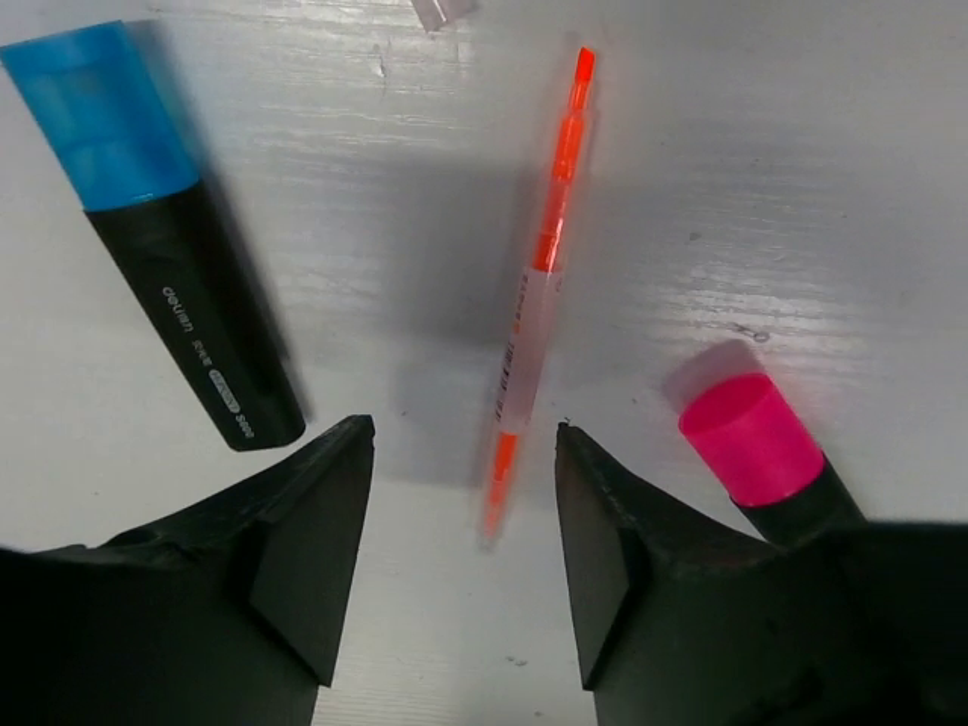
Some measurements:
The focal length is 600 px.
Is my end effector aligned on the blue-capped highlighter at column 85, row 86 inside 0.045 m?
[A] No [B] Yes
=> A
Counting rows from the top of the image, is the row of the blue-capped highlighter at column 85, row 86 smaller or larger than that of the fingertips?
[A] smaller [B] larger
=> A
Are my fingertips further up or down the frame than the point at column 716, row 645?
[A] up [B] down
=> A
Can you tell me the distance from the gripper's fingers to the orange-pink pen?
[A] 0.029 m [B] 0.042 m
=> B
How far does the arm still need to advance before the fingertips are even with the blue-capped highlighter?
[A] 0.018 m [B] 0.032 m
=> B
